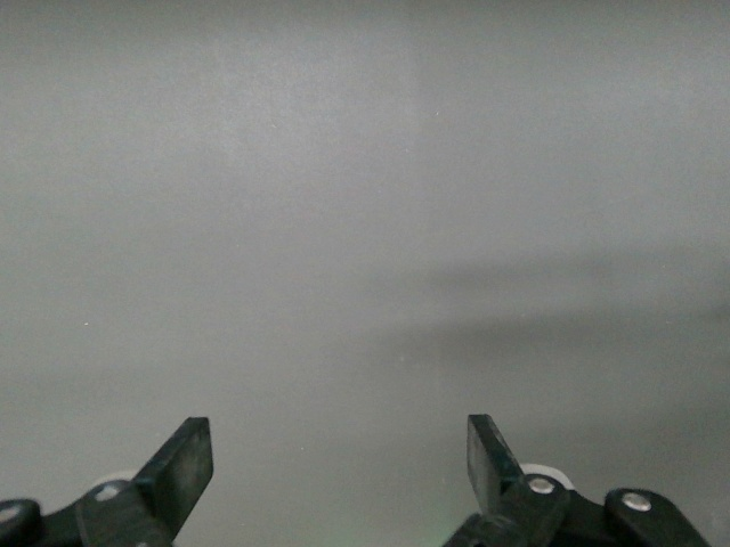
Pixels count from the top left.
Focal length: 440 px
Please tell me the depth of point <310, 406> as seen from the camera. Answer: roughly 57.0 centimeters
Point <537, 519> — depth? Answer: roughly 9.4 centimeters
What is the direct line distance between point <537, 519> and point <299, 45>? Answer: roughly 49.6 centimeters
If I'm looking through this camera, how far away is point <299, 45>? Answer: roughly 47.2 centimeters
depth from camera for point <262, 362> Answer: roughly 55.8 centimeters
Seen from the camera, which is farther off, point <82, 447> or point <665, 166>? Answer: point <82, 447>
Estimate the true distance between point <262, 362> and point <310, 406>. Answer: roughly 8.4 centimeters
